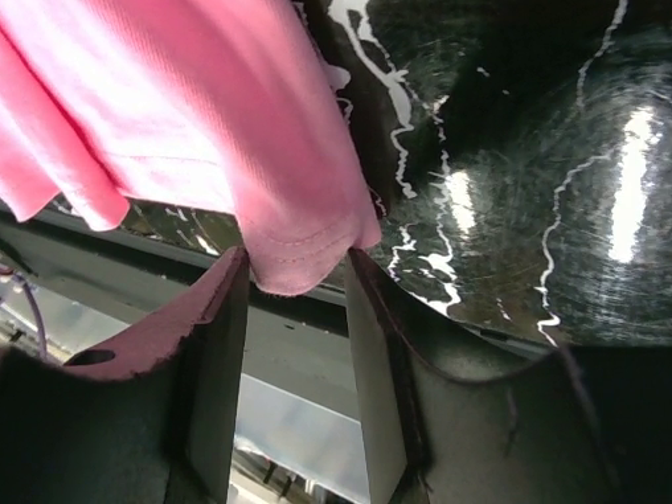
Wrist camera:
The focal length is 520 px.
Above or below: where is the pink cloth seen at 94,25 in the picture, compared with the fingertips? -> Above
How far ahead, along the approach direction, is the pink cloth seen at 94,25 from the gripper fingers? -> 19mm
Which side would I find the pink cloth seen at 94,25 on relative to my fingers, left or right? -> Left
